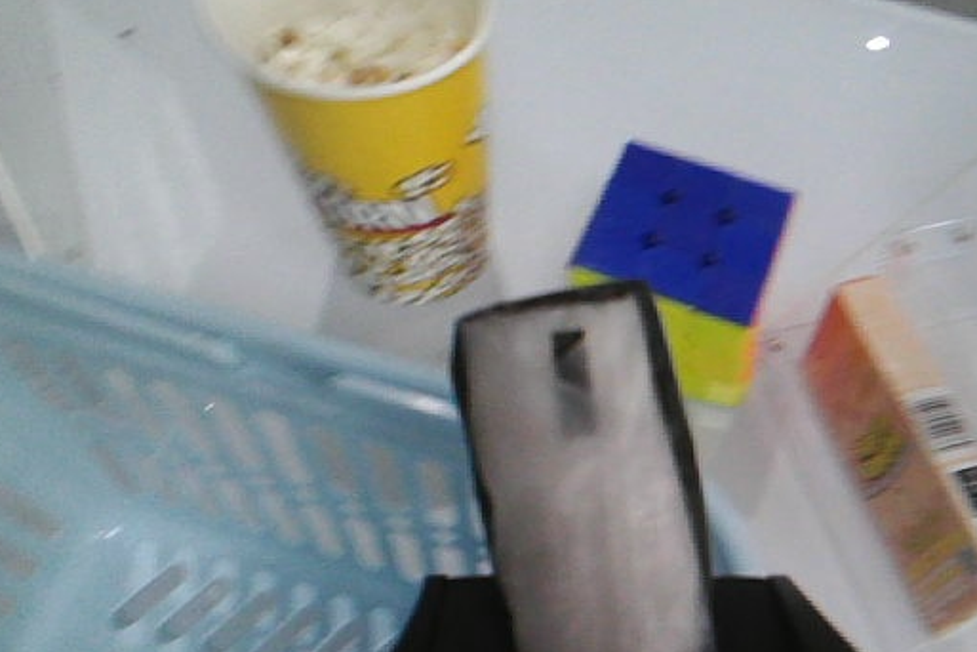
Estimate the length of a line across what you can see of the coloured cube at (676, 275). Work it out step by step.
Real span ~ 8.7 cm
Endpoints: (580, 243), (761, 303)
Span in pixels = sqrt((761 - 580)**2 + (303 - 243)**2) = 191 px
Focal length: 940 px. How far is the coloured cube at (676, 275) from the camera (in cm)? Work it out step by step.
Depth = focal length * real span / span in pixels = 940 * 8.7 / 191 = 42.8 cm
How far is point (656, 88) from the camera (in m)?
0.605
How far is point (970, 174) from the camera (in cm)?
57.4
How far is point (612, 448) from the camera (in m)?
0.094
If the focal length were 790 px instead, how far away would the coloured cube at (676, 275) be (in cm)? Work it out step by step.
Depth = focal length * real span / span in pixels = 790 * 8.7 / 191 = 36.0 cm
